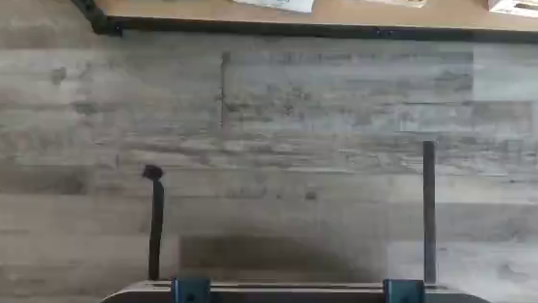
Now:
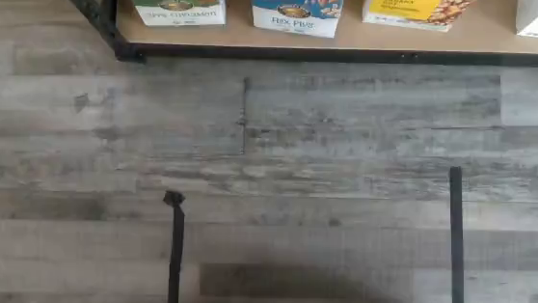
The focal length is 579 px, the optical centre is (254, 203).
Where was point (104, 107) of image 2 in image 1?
[82, 81]
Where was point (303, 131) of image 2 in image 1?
[281, 106]
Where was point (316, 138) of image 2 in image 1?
[294, 113]
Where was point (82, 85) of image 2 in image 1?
[60, 59]
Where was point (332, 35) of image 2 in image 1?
[309, 10]
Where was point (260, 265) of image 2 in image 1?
[239, 238]
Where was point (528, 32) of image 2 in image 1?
[500, 8]
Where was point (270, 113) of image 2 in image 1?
[248, 88]
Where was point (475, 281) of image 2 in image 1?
[447, 252]
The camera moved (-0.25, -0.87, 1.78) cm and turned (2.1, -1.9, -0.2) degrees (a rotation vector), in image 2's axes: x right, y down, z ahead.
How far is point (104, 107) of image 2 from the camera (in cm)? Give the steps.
In image 1: (82, 81)
Lens distortion: small
Without the rotation = (82, 81) rotated by (-2.1, 1.9, 0.2) degrees = (104, 103)
Disparity in y = 103 - 107 = -4 px, too small to triangulate
Estimated depth ≈ 99.3 cm
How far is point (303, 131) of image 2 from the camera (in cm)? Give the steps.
In image 1: (281, 106)
Lens distortion: small
Without the rotation = (281, 106) rotated by (-2.1, 1.9, 0.2) degrees = (300, 128)
Disparity in x = 300 - 303 = -3 px, too small to triangulate
Estimated depth ≈ 97.0 cm
